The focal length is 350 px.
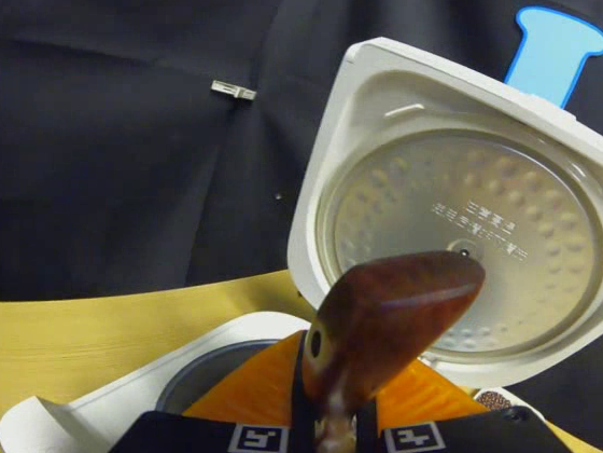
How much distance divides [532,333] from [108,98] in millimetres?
963

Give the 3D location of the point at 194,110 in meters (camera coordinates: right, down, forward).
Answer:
(-0.314, -0.364, 0.907)

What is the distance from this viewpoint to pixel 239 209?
0.96m

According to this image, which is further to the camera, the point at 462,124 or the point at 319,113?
the point at 319,113

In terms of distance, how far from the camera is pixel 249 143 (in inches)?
34.29

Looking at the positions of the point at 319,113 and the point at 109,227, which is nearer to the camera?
the point at 319,113

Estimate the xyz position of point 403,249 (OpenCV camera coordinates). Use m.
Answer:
(0.065, 0.018, 0.218)

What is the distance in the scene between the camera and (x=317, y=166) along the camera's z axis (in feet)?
0.73

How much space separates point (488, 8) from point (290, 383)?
69.0 centimetres

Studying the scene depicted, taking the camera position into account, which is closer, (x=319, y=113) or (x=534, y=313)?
(x=534, y=313)

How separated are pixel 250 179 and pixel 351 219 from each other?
0.70 m

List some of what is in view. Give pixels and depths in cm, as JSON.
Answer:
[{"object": "lid", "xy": [502, 235], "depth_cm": 17.1}]

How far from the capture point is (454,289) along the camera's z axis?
0.230ft

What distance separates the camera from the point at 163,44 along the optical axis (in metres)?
0.73

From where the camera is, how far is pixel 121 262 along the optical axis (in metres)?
1.05

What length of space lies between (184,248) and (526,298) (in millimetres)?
1077

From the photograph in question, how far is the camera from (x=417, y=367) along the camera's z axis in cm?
11.0

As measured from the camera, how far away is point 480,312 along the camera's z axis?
201 millimetres
